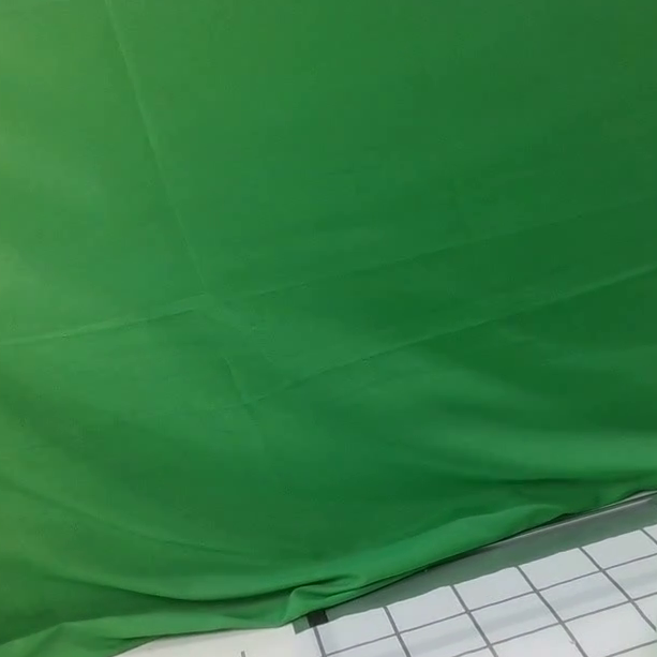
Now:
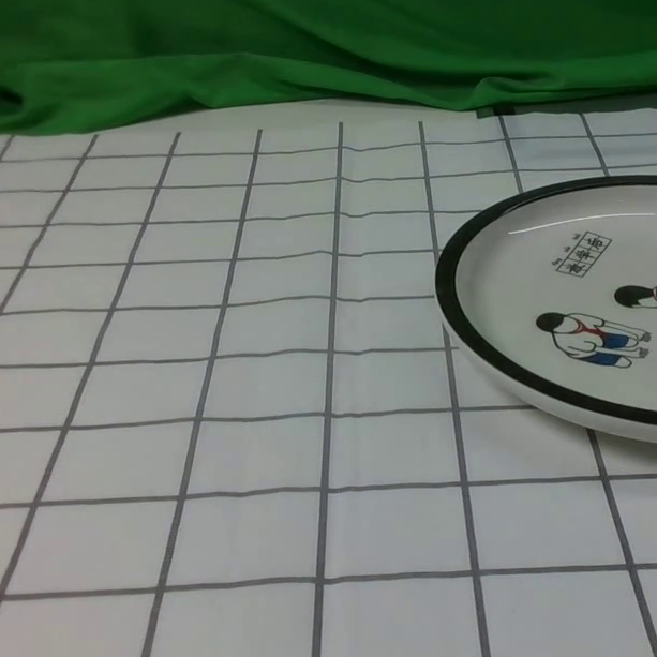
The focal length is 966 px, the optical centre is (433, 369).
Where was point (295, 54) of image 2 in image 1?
[115, 609]
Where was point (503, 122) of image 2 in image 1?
[318, 635]
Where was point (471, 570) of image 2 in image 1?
out of view
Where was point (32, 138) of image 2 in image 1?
out of view
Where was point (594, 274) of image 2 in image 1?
out of view
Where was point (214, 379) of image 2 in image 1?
out of view
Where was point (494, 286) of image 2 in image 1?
out of view
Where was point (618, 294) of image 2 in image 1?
out of view
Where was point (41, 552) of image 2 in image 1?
out of view
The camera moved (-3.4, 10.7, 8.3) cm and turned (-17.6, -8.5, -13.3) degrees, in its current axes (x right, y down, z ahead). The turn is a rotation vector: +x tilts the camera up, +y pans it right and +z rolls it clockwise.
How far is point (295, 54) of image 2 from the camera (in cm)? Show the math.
Match in image 1: (115, 609)
Lens distortion: small
Without the rotation = (115, 609) rotated by (17.6, 8.5, 13.3) degrees = (261, 248)
Shift in y = 248 - 54 = 194 px
Pixels from centre = 248 - 369 = -121 px
Depth = (focal length * move down - pixels from centre * move ahead) / shift = (966 * 10.7 - (-121) * 8.3) / 194 = (10336.2 - (-1004.3)) / 194 = 11340.5 / 194 = 58.5 cm
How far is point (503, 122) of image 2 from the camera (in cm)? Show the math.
Match in image 1: (318, 635)
Lens distortion: small
Without the rotation = (318, 635) rotated by (17.6, 8.5, 13.3) degrees = (441, 317)
Shift in y = 317 - 122 = 195 px
Pixels from centre = 317 - 369 = -52 px
Depth = (focal length * move down - pixels from centre * move ahead) / shift = (966 * 10.7 - (-52) * 8.3) / 195 = (10336.2 - (-431.6)) / 195 = 10767.8 / 195 = 55.2 cm
